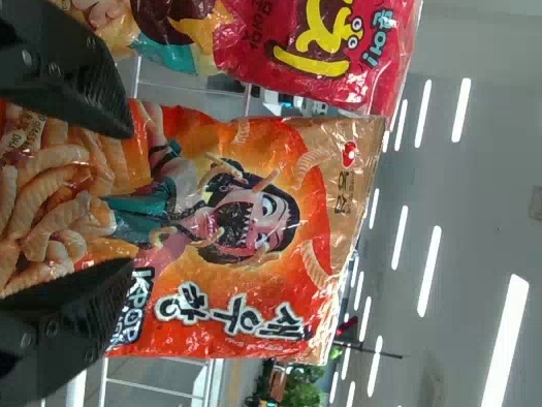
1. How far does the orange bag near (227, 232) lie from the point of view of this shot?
20.0 centimeters
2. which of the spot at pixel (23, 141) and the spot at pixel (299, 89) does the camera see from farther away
the spot at pixel (299, 89)
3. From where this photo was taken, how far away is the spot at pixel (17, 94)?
11.7 centimeters
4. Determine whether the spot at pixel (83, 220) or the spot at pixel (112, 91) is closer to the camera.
the spot at pixel (112, 91)
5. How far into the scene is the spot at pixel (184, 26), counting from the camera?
19.4 centimeters
